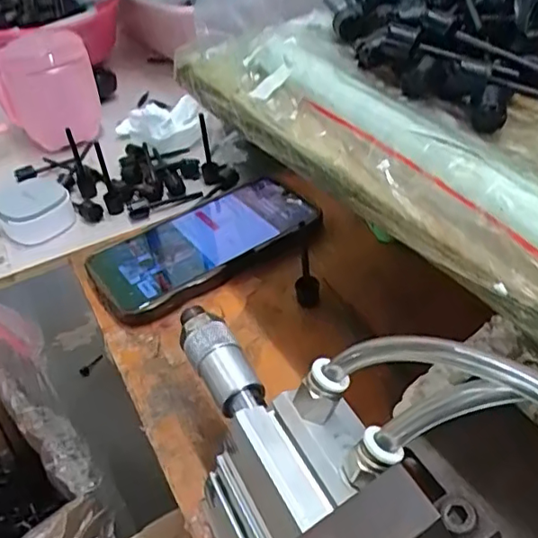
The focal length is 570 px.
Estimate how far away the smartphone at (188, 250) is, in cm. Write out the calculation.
Opposite edges: (100, 297), (308, 201)
Real size parallel to the image plane: about 16.6 cm
Size in pixels = sqrt((308 - 100)^2 + (297 - 201)^2) = 229 px
Distance from the camera = focal length * real size / size in pixels = 570 * 16.6 / 229 = 41.3 cm
